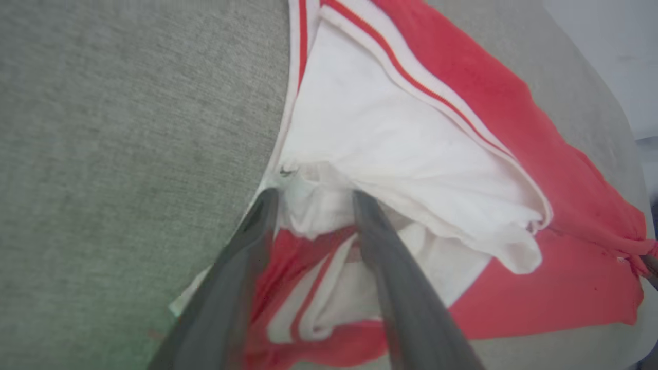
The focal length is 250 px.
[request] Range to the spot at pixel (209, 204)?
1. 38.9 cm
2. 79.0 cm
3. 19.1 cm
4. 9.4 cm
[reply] 4. 9.4 cm
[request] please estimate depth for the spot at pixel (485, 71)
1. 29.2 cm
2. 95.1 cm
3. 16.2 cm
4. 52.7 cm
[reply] 3. 16.2 cm
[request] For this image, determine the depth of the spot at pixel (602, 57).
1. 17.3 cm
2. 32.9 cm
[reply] 2. 32.9 cm
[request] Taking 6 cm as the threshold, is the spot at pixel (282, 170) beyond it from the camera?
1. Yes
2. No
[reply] 1. Yes
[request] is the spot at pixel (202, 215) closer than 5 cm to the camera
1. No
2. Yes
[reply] 1. No
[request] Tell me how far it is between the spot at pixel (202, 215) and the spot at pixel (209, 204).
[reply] 0.5 cm
